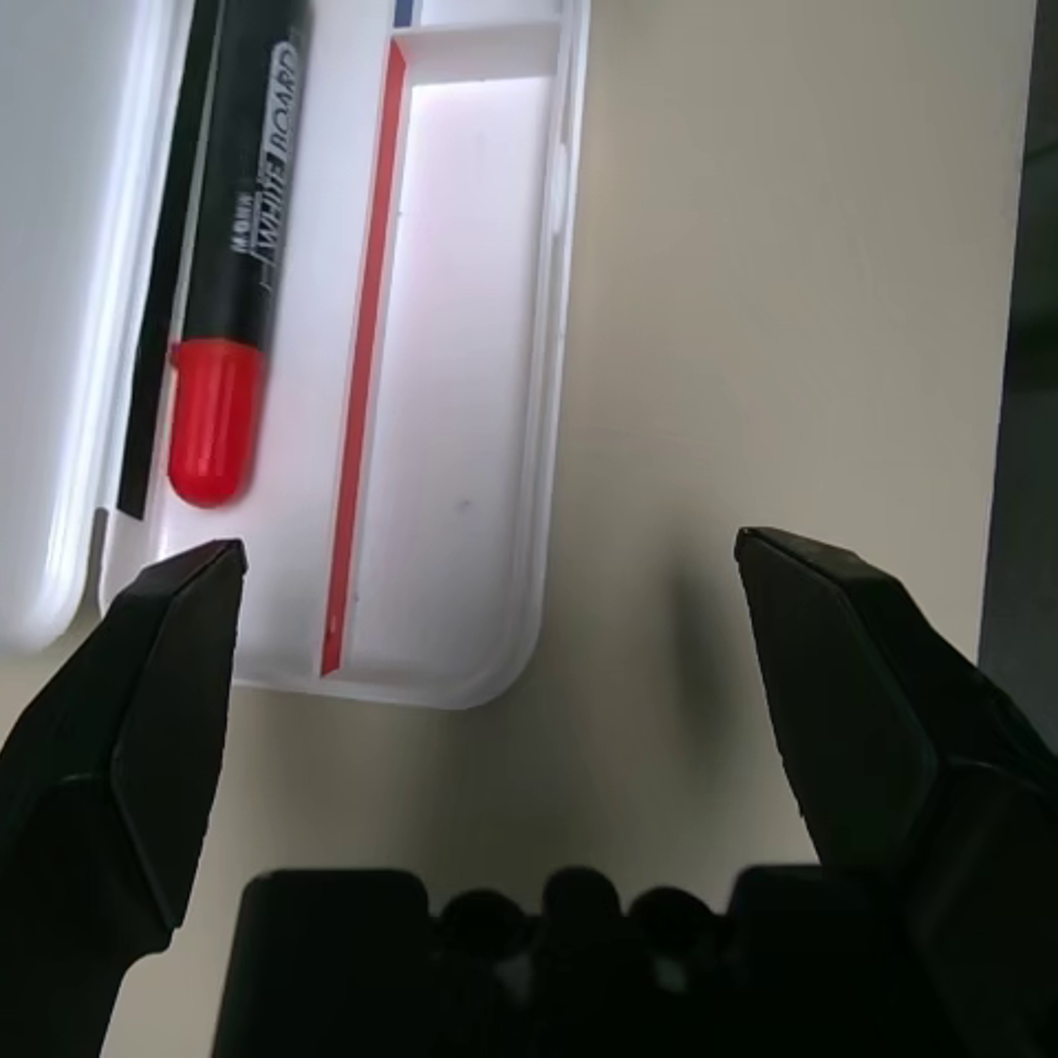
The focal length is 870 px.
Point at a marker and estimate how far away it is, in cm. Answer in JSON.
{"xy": [219, 358], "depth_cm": 17.2}
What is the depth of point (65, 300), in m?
0.17
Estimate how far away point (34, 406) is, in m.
0.17
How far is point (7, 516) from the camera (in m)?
0.16
